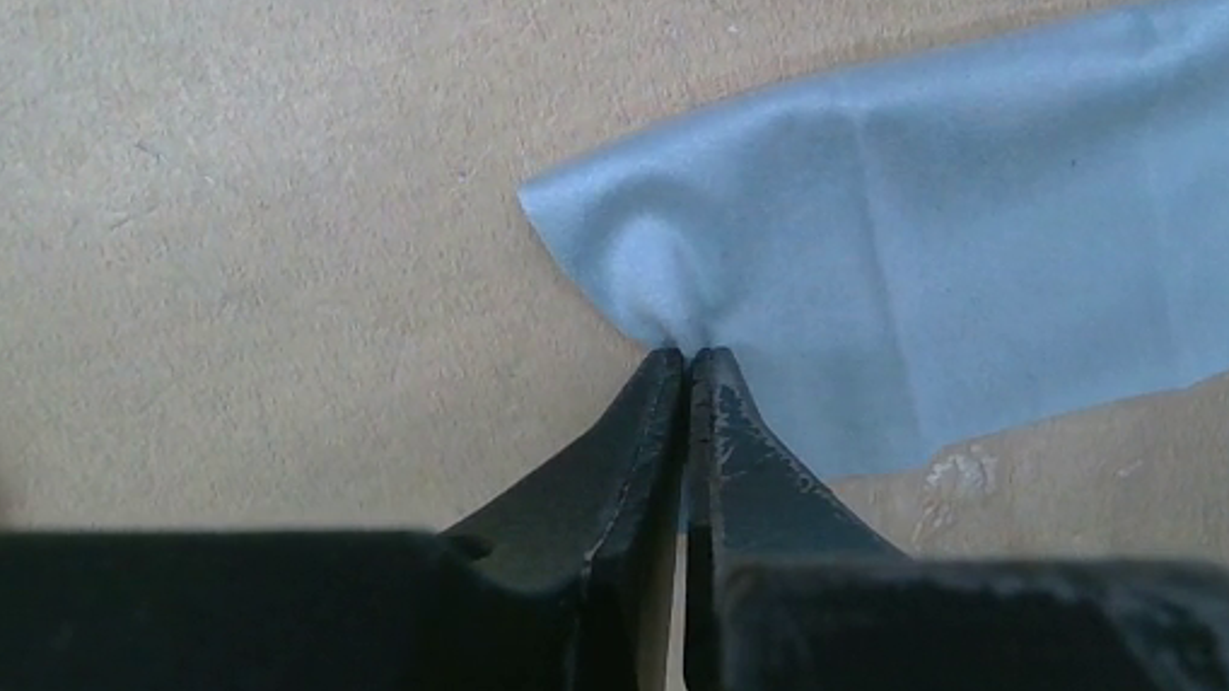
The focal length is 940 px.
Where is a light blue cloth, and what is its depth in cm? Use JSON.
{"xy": [962, 240], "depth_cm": 15.3}
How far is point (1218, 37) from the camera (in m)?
0.15
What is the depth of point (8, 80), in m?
0.13
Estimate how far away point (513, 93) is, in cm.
14.1
